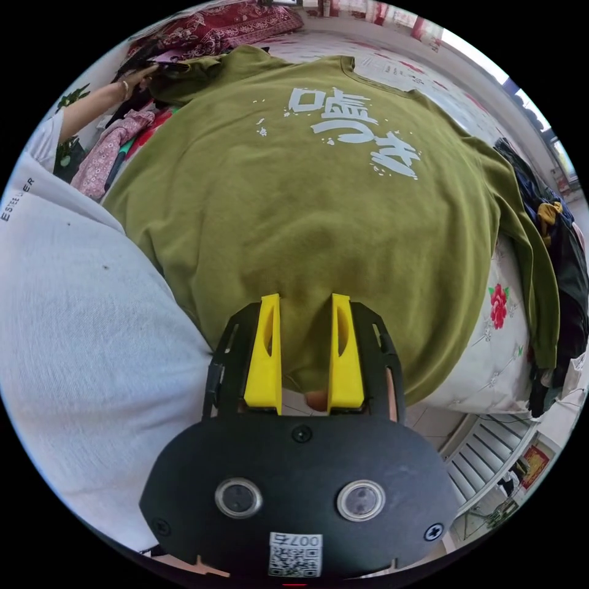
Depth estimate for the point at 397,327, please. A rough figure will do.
Close to 0.16 m.

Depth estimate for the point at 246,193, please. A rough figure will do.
Close to 0.17 m.

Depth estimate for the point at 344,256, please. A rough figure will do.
Close to 0.15 m.

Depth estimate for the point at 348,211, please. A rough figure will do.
Close to 0.16 m.

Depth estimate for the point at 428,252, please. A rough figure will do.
Close to 0.16 m.

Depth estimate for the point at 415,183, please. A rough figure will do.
Close to 0.16 m.

